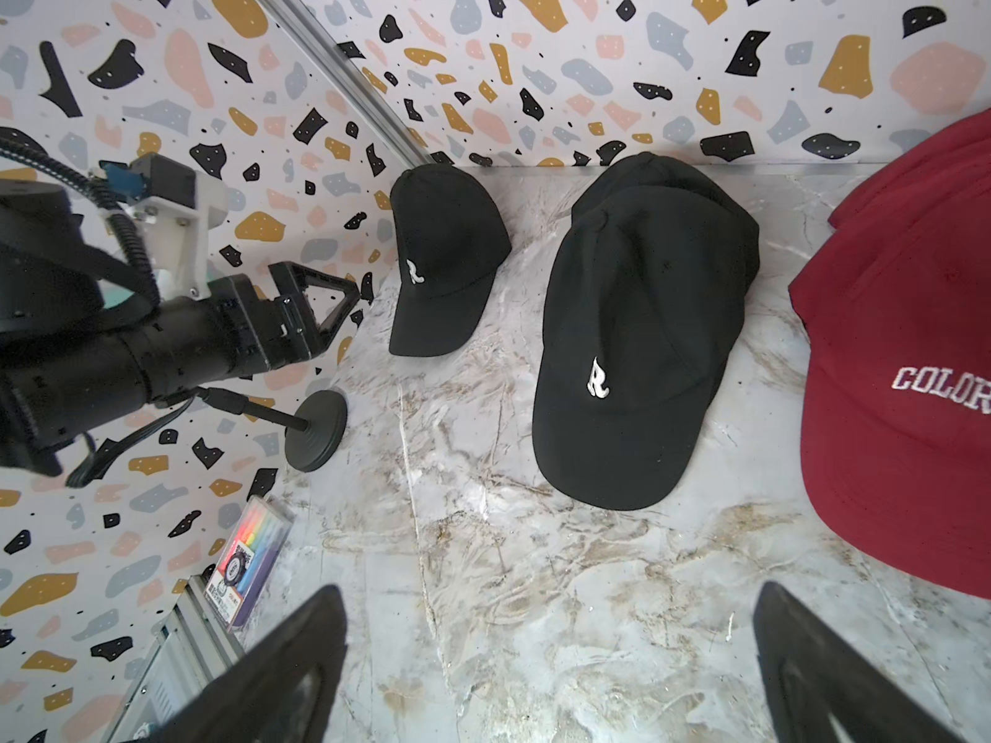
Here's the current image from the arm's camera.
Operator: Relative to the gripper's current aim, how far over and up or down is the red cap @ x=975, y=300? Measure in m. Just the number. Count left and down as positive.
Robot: (-0.241, -0.015)
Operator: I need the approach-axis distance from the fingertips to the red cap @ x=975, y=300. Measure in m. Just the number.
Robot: 0.168
